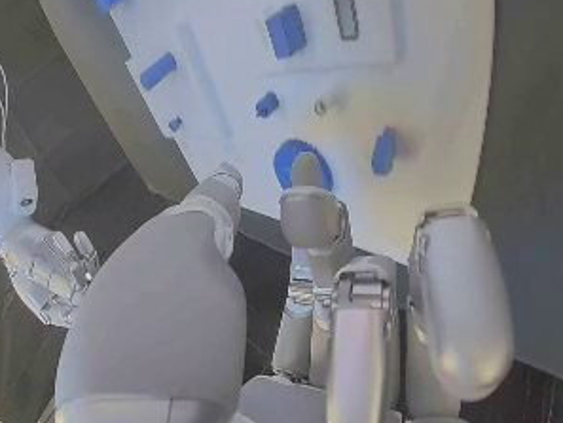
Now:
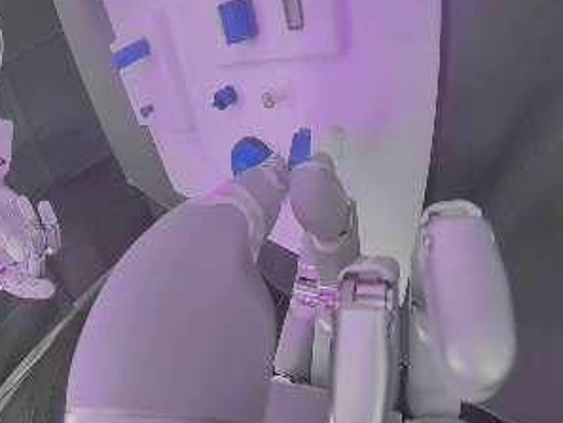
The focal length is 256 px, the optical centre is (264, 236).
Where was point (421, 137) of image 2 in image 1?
[474, 136]
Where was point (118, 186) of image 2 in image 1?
[140, 197]
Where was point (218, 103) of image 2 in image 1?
[261, 112]
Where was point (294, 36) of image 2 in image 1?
[348, 46]
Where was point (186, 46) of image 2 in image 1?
[219, 57]
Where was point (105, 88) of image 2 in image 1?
[120, 104]
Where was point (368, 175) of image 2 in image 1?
[422, 170]
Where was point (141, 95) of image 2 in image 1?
[167, 110]
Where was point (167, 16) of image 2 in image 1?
[194, 28]
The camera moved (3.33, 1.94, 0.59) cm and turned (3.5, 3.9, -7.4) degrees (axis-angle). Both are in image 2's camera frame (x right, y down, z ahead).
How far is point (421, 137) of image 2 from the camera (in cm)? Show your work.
In image 1: (474, 136)
Lens distortion: too large to triangulate
Estimated depth ≈ 12.1 cm
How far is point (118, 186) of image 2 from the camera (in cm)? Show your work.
In image 1: (140, 197)
Lens distortion: too large to triangulate
Estimated depth ≈ 114.2 cm
